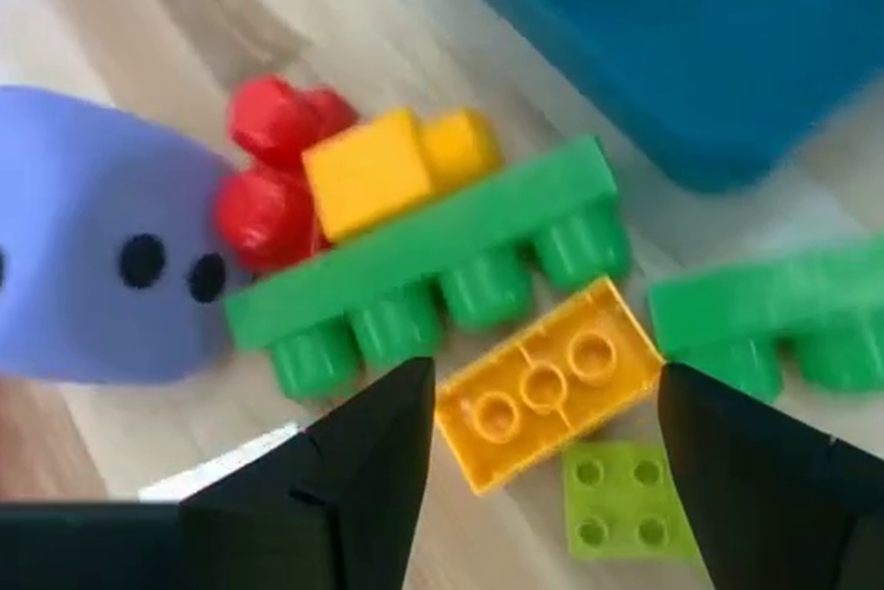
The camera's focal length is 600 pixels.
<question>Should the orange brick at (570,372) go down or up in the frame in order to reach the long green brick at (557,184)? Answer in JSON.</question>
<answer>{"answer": "up"}</answer>
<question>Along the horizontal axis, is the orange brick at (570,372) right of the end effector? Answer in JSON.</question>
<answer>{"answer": true}</answer>
